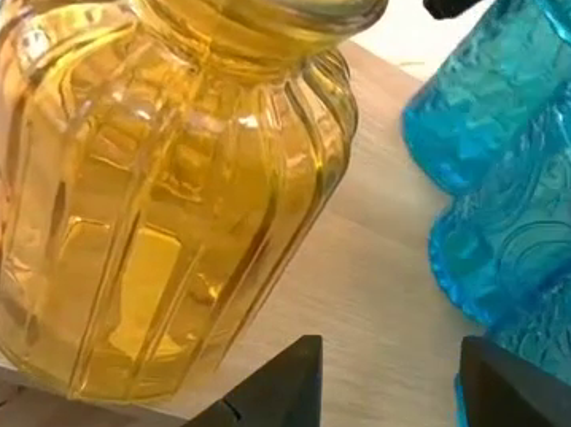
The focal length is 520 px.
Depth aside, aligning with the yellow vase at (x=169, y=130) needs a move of 3.5 cm to the left and 4.9 cm up.
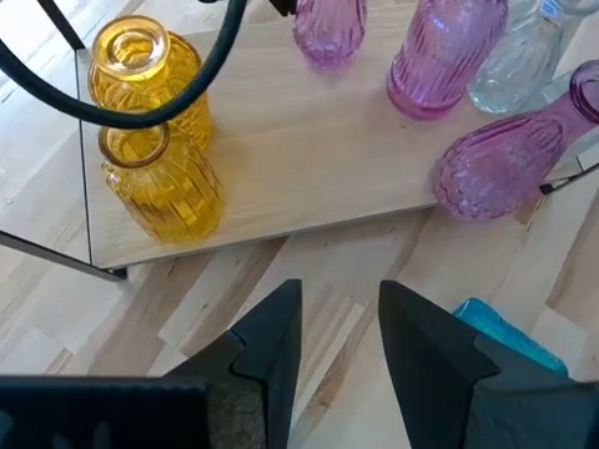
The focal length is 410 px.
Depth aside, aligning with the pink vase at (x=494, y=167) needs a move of 11.1 cm to the right and 0.2 cm up.
